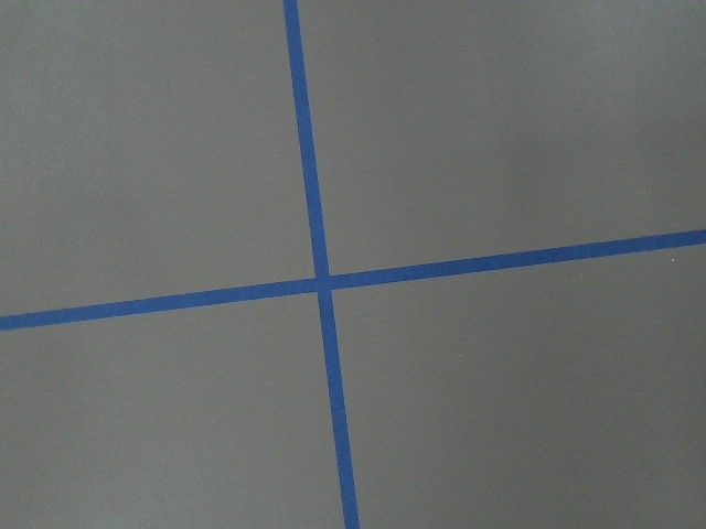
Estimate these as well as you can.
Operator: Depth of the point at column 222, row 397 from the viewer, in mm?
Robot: 374
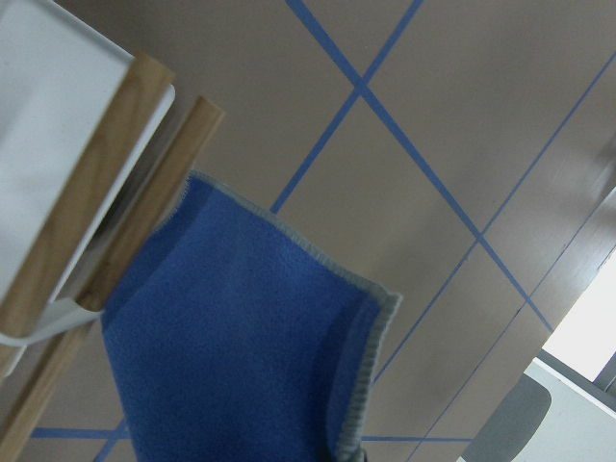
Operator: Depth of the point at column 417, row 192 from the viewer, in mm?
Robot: 541
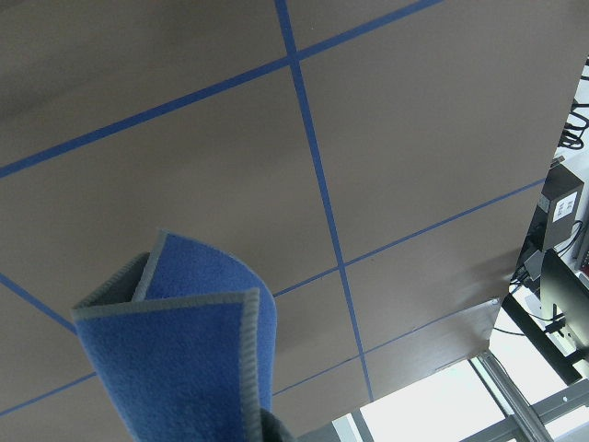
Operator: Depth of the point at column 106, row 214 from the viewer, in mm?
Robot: 485
